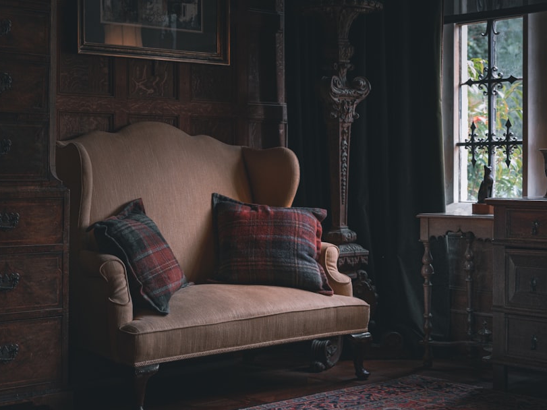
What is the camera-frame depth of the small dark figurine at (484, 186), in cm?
411.3
